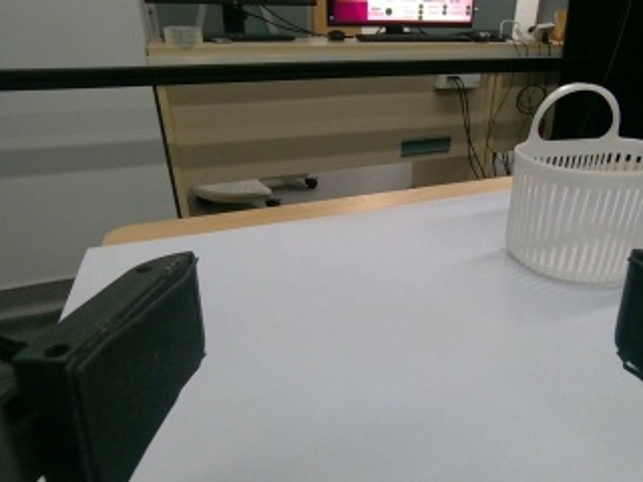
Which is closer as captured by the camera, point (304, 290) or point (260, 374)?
point (260, 374)

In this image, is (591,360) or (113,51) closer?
(591,360)

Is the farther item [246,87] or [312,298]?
[246,87]

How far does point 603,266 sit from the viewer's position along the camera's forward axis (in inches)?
12.47

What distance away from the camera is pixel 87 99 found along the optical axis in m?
1.249

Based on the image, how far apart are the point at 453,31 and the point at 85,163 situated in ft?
4.721

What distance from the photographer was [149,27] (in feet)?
4.485

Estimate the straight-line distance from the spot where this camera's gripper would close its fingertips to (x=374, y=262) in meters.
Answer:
0.264

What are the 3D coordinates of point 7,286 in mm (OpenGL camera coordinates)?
(-947, -138, -1408)

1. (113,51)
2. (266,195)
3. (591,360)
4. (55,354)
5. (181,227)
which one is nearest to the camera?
(55,354)

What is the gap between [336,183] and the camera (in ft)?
7.613

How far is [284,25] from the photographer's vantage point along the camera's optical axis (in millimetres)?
1791

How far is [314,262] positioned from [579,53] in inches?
54.27

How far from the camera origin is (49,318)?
1478 millimetres

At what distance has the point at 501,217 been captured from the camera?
449 millimetres

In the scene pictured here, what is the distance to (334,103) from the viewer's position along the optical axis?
1.461m

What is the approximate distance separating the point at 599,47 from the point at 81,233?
1.696m

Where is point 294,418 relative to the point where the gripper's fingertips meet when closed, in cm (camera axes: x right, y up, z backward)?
(-3.4, -8.5, -11.6)

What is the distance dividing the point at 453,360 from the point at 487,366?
0.020 meters

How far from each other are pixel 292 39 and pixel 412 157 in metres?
0.605

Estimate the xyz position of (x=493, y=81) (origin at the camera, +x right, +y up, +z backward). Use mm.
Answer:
(638, 593, -1561)

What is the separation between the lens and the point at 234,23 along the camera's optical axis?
1714mm

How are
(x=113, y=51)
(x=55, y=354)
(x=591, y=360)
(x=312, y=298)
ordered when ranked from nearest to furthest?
(x=55, y=354)
(x=591, y=360)
(x=312, y=298)
(x=113, y=51)

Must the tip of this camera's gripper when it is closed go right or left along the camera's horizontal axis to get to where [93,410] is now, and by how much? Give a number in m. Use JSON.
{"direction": "left", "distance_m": 0.050}

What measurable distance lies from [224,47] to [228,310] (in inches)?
45.44

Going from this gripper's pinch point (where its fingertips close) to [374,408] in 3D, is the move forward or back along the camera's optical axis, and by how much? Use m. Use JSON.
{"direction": "forward", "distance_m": 0.119}

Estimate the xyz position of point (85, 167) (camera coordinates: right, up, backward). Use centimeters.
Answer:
(-67.4, 21.1, -131.7)
